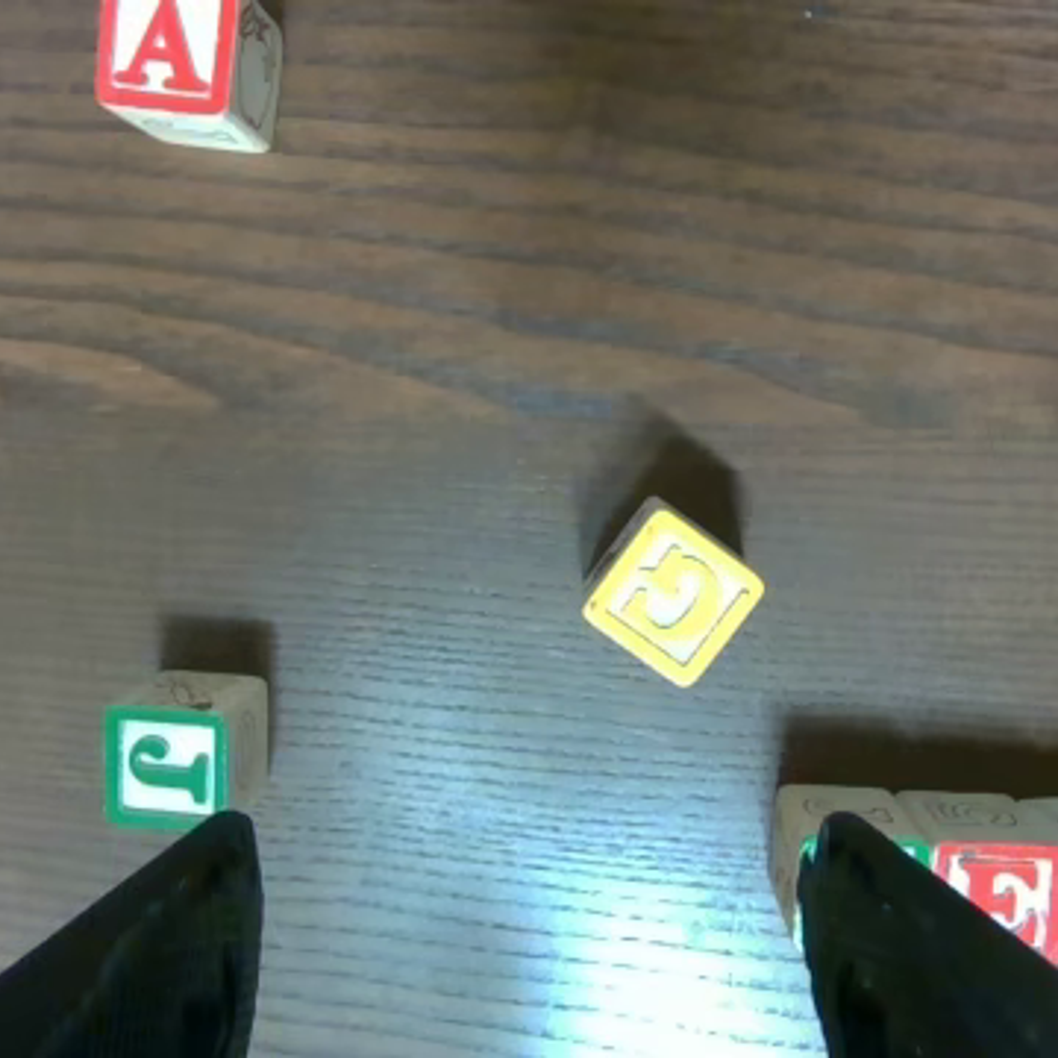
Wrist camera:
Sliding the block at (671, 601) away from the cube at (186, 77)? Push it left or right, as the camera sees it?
right
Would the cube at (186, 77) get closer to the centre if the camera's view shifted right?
no
